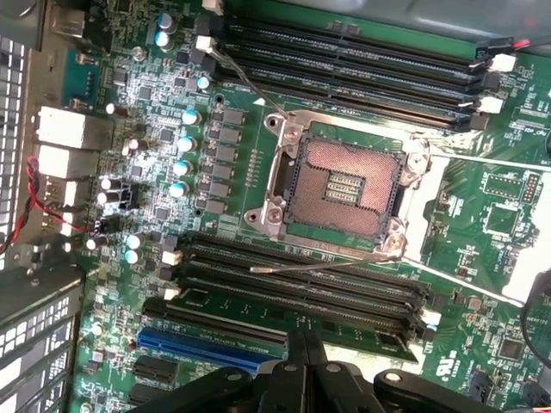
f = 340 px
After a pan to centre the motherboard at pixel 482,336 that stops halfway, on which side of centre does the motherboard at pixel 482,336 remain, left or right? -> Right
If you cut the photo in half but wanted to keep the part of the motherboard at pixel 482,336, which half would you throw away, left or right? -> Left
